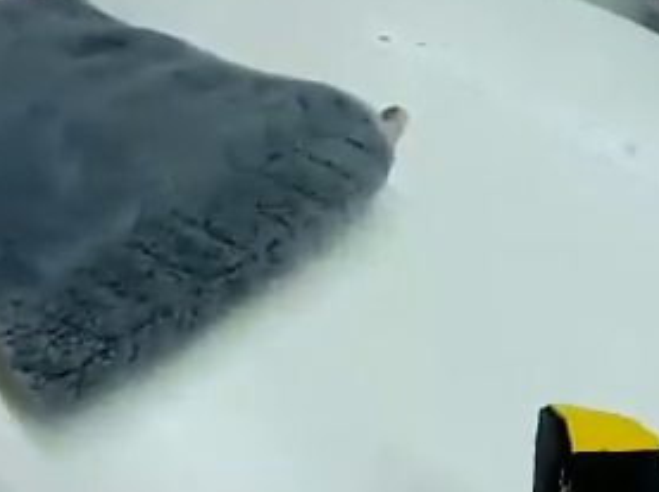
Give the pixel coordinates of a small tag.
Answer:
[388,122]

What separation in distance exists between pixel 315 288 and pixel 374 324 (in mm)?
28

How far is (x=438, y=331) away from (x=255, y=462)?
0.285 feet

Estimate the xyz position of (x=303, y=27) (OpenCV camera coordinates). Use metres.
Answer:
(-0.019, -0.192, 0.413)

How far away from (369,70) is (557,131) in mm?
149

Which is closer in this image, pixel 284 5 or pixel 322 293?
pixel 322 293

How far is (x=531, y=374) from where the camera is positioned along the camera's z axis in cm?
18.3

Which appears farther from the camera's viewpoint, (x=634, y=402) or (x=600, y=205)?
(x=600, y=205)

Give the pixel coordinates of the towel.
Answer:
(120, 155)

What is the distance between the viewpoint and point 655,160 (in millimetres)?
333

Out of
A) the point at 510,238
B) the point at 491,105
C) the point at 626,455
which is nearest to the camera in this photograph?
the point at 626,455

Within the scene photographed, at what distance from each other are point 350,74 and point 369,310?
21.5 cm

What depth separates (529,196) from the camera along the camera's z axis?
27.0cm

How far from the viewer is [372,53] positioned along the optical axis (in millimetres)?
388

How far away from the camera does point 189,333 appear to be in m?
0.174

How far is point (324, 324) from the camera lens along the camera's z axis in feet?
0.618

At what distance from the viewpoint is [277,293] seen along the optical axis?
0.195m

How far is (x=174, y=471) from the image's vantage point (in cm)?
13.7

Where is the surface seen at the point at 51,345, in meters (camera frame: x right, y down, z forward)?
(-0.081, 0.032, 0.132)
